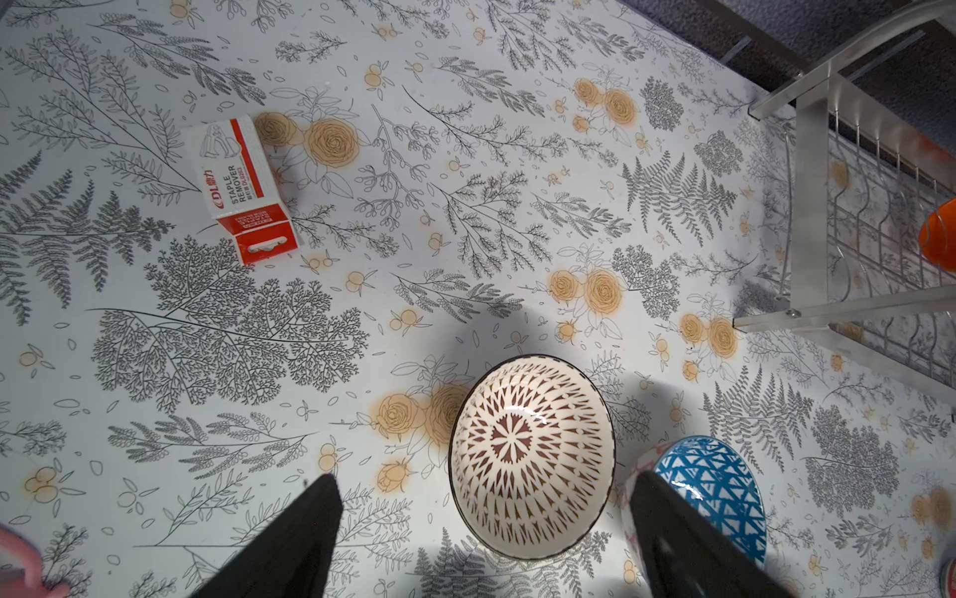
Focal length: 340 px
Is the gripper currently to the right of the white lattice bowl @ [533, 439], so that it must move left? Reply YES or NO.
NO
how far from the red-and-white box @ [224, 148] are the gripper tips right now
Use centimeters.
24.6 cm
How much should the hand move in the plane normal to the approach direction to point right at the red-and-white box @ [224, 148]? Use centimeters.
16.4 cm left / 7.1 cm up
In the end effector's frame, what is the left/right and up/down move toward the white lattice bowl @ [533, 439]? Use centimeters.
3.9 cm right / 12.0 cm down
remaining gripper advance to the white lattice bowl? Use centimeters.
12.2 cm
